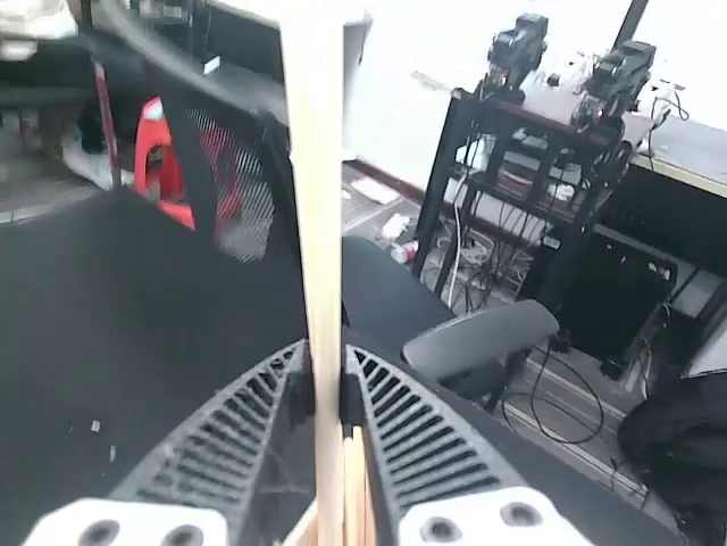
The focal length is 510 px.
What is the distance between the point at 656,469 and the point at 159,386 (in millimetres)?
1178

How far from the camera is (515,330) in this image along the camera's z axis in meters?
0.687

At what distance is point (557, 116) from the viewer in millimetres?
1157

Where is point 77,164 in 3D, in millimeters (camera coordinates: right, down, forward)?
(-938, -341, 1738)

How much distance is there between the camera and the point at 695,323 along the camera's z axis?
1.555 m

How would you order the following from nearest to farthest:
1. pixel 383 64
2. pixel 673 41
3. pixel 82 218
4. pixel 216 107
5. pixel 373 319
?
1. pixel 216 107
2. pixel 82 218
3. pixel 373 319
4. pixel 673 41
5. pixel 383 64

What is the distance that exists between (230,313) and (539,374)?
1.233m

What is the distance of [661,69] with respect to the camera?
145.7 cm

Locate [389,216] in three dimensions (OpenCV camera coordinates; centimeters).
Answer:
(12.9, -20.2, 210.8)

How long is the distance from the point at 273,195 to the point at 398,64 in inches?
67.59

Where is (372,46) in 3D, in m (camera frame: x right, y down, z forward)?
(0.057, -0.871, 2.051)

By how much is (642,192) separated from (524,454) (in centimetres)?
122.4

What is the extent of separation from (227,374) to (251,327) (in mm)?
65

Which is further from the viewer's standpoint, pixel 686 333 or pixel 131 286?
pixel 686 333

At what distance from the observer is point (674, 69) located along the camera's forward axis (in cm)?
144.2

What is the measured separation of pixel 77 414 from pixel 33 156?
5.724ft

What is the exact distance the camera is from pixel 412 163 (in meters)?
2.187

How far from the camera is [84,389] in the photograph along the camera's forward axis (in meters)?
0.444

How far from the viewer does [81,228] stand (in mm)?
613

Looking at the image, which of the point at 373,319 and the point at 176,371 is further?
the point at 373,319

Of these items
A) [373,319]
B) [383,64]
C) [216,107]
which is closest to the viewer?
[216,107]

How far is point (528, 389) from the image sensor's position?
4.874 feet

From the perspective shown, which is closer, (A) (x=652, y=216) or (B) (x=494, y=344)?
(B) (x=494, y=344)
